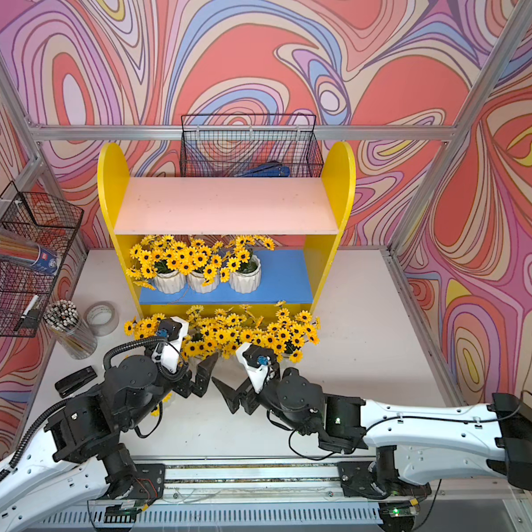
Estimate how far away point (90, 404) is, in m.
0.498
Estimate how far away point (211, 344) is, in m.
0.825
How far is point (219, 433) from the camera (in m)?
0.820
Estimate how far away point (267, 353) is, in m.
0.664
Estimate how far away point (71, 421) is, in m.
0.470
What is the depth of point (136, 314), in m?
0.940
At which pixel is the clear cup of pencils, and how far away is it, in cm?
(61, 317), 81.5 cm
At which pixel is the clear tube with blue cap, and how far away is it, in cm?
(47, 260), 77.0 cm
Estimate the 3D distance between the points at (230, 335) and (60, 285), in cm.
64.9
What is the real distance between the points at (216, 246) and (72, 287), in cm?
61.3
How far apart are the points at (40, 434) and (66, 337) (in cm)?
42.4
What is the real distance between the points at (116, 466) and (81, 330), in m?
0.370
